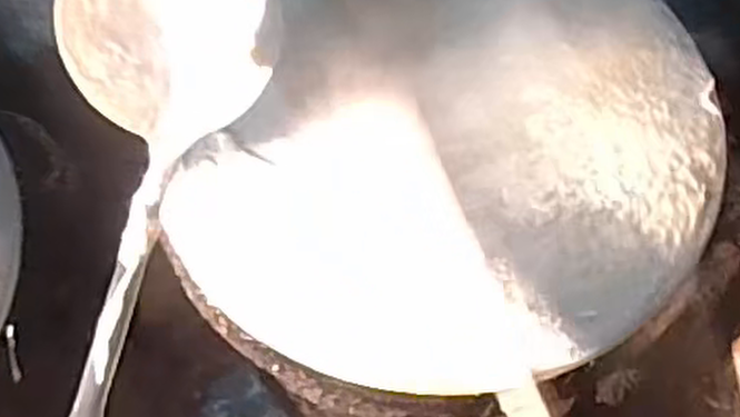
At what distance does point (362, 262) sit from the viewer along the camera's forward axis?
539 mm

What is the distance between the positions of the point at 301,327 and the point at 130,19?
0.721 feet

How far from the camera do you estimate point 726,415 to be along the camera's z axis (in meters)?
0.72

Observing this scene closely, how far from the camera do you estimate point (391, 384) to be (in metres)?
0.52

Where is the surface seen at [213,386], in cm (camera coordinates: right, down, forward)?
(-17.0, 19.4, 99.8)

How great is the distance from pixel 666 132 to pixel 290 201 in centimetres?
25.8

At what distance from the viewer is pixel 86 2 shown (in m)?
0.39

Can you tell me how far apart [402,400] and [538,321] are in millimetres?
93

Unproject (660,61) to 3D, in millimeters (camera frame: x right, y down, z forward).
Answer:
(210, -106, 616)

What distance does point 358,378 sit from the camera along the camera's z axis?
0.53 m

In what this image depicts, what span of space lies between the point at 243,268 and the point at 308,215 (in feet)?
0.17

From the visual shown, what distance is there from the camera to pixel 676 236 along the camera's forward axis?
55.6 centimetres

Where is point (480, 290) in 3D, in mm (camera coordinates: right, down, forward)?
(64, 47, 506)

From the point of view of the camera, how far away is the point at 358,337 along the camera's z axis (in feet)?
1.75

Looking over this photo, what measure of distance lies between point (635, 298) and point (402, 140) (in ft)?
0.57

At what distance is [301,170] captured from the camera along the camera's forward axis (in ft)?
1.86

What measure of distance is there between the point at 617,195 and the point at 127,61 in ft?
1.04

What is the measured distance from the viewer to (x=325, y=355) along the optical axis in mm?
535

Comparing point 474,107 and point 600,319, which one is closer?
point 600,319
